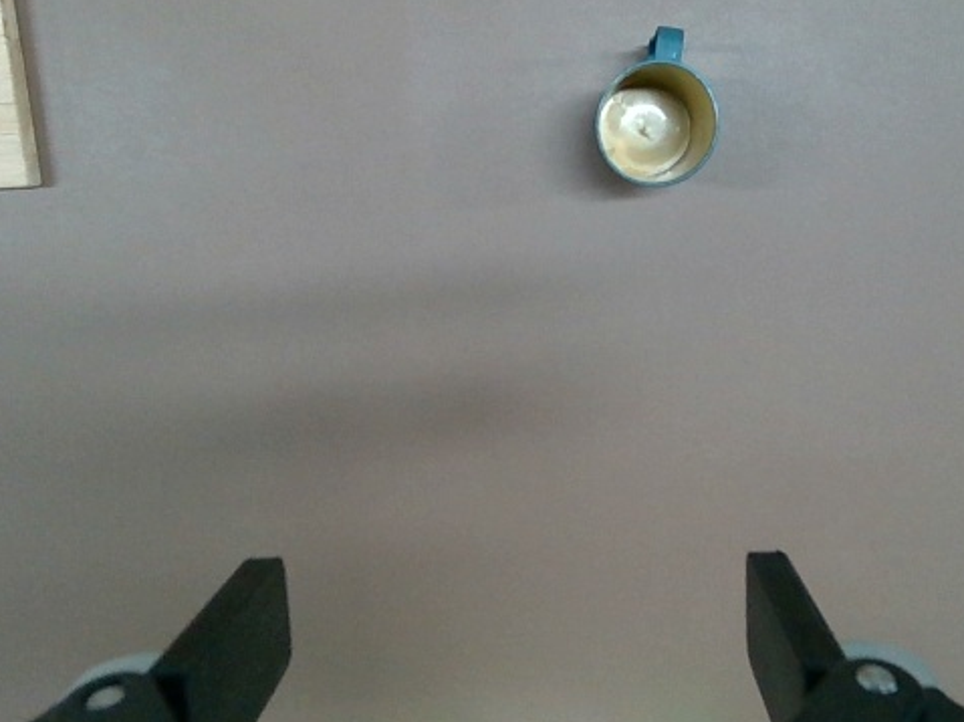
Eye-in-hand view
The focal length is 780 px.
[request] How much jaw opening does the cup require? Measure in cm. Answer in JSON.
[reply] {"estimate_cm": 8.8}
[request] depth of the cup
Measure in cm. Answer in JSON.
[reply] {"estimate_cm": 59.9}
